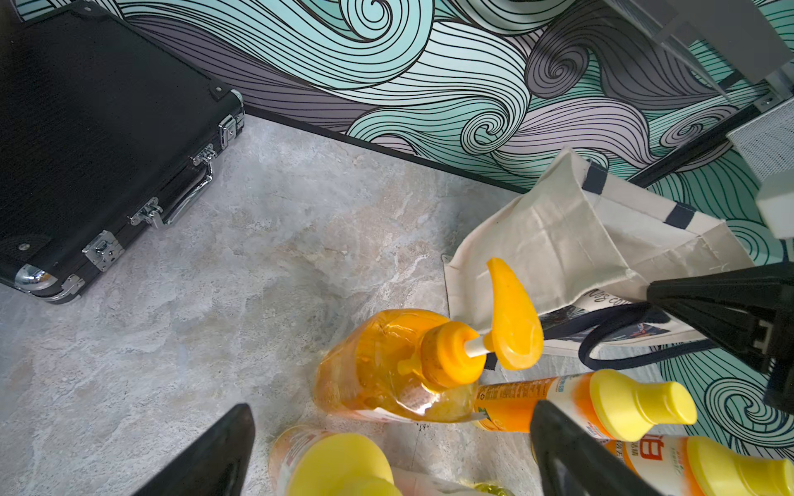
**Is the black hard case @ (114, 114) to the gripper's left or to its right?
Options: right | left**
left

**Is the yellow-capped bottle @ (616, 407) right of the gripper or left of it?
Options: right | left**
right

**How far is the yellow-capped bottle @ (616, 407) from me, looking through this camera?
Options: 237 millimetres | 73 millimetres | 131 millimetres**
237 millimetres

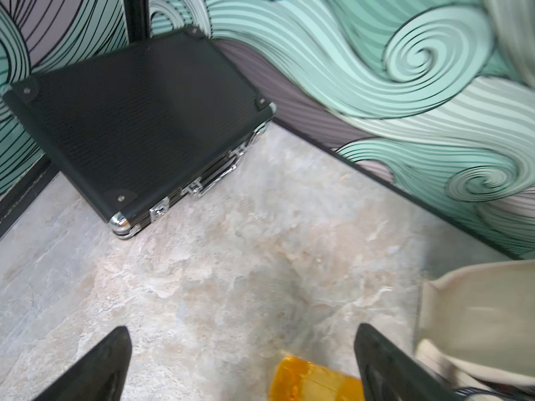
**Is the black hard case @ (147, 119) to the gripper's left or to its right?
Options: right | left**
left

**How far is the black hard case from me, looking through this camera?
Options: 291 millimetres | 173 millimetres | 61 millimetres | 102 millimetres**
291 millimetres

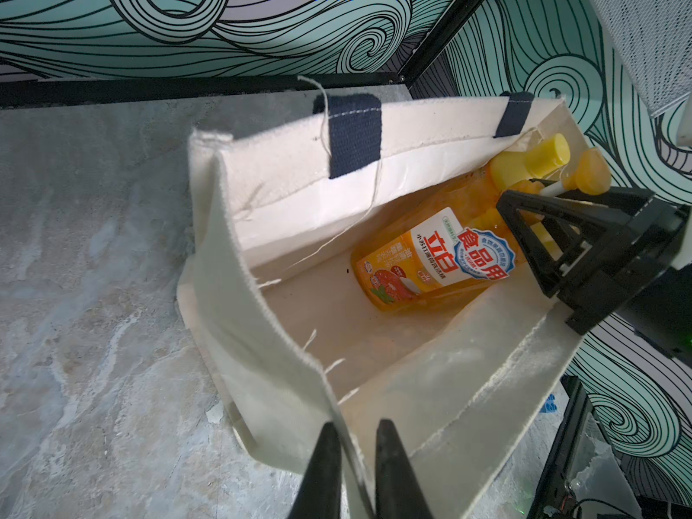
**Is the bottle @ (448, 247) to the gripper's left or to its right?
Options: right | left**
right

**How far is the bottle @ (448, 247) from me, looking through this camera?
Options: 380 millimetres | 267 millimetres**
267 millimetres

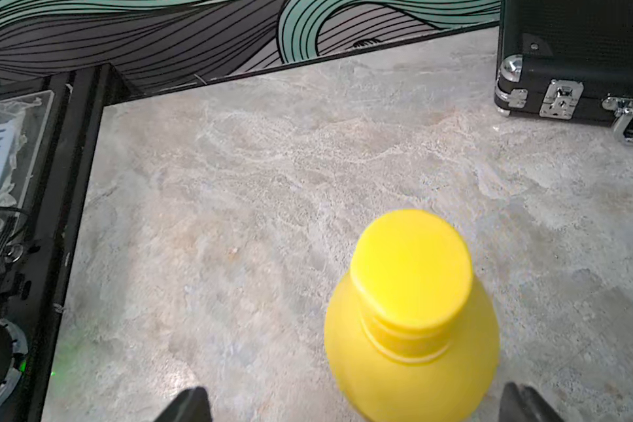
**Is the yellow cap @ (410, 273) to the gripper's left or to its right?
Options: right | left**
right

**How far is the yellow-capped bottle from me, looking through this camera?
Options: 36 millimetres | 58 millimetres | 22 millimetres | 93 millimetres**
93 millimetres

